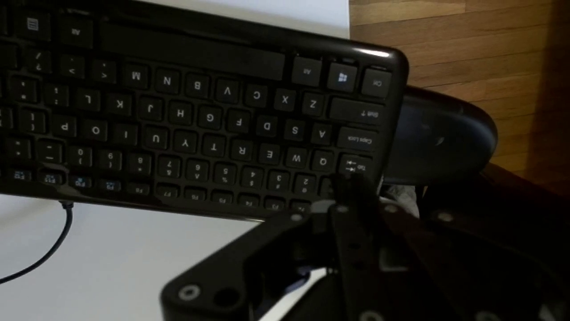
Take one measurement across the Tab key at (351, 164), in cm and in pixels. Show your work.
Physical span ≈ 2.4 cm
Edge pixels: (339, 163), (373, 167)
Apparent span = √((373 − 339)² + (167 − 163)²) = 34 px
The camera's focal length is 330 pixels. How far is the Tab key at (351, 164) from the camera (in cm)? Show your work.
Depth = focal length × physical span / apparent span = 330 × 2.4 / 34 = 23.3 cm
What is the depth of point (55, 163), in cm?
21.6
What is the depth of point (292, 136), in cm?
22.2
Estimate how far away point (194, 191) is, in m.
0.228
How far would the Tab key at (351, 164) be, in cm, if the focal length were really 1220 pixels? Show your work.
Depth = focal length × physical span / apparent span = 1220 × 2.4 / 34 = 86.1 cm
